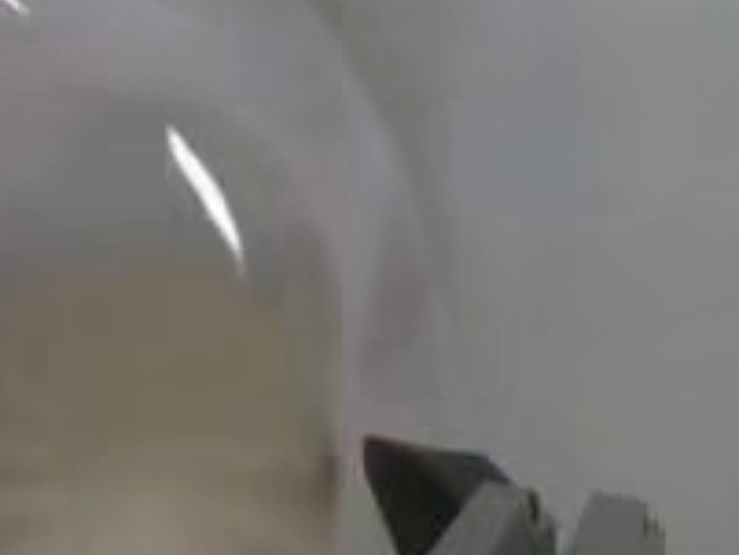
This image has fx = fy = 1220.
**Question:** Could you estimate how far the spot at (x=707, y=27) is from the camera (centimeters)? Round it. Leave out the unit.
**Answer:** 31

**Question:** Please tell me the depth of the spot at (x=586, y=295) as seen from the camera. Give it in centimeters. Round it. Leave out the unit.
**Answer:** 29

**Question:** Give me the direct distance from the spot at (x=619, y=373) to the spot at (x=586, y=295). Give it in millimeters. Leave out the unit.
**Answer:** 19

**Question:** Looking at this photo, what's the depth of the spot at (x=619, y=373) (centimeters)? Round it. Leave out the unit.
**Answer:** 30

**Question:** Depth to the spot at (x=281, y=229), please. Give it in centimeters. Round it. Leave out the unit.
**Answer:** 26

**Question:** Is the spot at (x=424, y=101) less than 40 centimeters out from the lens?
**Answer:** yes

